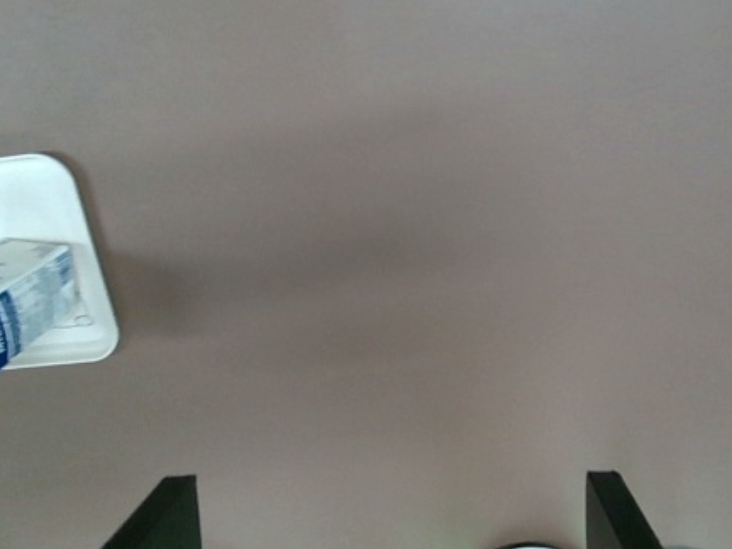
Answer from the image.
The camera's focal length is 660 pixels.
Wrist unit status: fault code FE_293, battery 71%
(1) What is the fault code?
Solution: FE_293
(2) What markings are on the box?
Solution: Blue printed markings on white
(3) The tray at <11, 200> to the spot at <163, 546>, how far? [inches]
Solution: 25.1
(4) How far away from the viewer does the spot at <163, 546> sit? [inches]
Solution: 5.4
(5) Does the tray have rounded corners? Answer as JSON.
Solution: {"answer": "yes"}
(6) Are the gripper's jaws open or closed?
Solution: The gripper's jaws are open.
